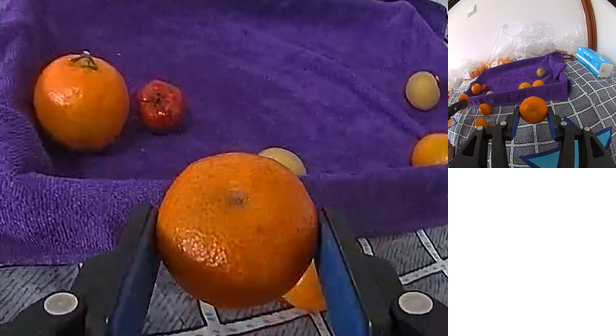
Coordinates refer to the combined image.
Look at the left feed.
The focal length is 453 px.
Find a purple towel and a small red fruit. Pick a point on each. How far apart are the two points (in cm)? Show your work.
Purple towel: at (245, 40), depth ~ 32.2 cm
Small red fruit: at (160, 105), depth ~ 20.9 cm
Gap across the image ~ 6.1 cm
Depth gap = 32.2 - 20.9 = 11.3 cm
Total distance = sqrt(gap across the image**2 + depth gap**2) = sqrt(6.1**2 + 11.3**2) = 12.8 cm
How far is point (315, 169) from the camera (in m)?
0.233
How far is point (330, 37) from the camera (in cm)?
37.2
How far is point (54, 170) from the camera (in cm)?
15.9
